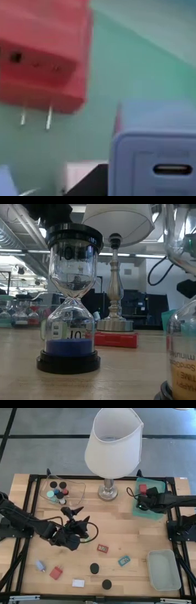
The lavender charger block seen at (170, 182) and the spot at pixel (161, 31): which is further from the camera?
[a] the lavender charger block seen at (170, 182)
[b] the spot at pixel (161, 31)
[b]
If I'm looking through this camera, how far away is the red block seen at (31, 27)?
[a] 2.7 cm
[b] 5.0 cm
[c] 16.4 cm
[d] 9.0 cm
[c]
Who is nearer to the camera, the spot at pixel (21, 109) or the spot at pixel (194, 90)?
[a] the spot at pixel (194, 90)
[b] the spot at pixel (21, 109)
[b]
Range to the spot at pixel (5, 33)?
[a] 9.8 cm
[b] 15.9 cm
[b]
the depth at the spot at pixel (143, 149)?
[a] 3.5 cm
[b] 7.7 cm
[b]
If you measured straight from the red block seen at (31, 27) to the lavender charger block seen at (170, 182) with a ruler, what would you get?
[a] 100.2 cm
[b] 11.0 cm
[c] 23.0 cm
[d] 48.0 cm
[b]
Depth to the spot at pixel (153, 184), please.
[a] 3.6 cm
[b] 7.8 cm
[b]
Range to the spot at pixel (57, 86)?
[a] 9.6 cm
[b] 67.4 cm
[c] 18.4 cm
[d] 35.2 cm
[c]
